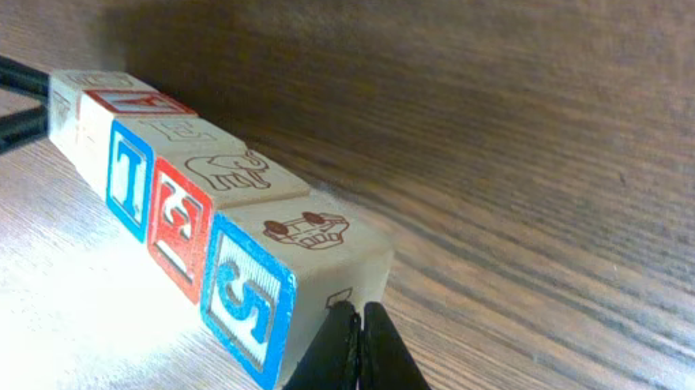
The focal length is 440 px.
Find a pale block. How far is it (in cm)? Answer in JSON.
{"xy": [299, 258], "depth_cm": 8.9}
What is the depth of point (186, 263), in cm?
10.8
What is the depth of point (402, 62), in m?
0.134
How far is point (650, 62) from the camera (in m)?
0.105
